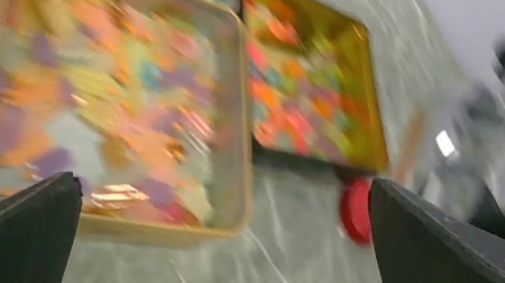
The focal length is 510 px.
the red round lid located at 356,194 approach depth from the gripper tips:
0.19 m
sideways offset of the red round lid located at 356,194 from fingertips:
right: 0.11 m
